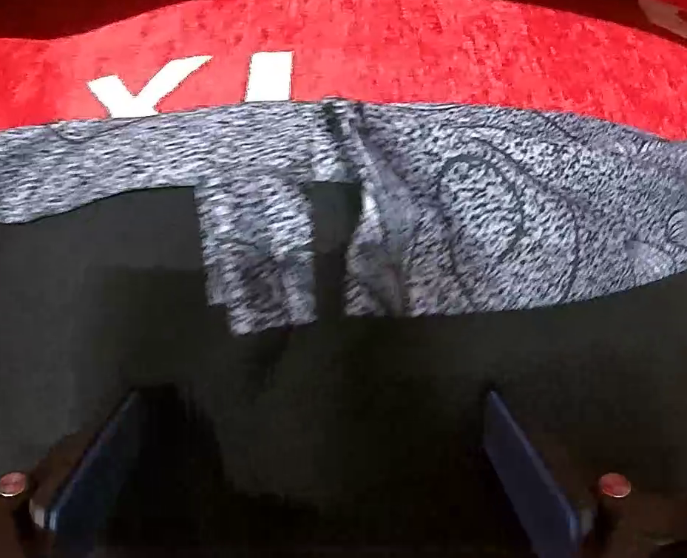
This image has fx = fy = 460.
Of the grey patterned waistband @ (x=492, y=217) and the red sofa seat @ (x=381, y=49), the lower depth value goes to the grey patterned waistband.
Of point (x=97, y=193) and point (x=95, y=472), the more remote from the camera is point (x=97, y=193).
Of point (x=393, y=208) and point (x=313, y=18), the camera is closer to point (x=393, y=208).
